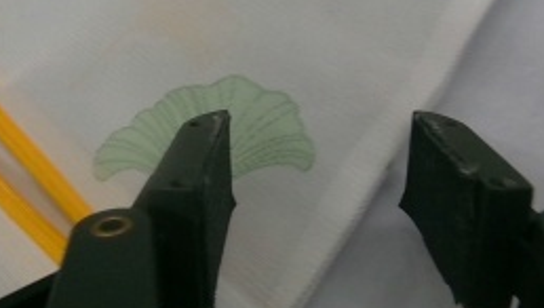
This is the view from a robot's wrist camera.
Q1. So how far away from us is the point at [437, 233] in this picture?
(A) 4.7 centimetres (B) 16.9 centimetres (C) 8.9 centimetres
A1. (C)

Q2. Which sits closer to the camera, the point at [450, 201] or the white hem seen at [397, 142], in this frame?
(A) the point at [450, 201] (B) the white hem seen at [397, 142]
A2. (A)

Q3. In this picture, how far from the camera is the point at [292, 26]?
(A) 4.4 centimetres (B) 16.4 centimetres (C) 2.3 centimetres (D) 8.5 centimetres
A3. (B)

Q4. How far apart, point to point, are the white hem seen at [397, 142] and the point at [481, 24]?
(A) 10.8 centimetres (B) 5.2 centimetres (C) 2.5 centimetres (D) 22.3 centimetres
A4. (B)

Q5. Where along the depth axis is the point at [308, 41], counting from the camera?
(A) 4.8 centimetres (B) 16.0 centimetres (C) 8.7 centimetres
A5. (B)

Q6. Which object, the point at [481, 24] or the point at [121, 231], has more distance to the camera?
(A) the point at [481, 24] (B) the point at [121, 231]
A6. (A)

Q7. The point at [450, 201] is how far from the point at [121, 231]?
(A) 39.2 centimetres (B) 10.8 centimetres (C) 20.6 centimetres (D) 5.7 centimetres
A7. (D)

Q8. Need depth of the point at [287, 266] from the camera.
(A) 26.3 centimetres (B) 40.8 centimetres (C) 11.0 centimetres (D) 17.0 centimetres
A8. (C)

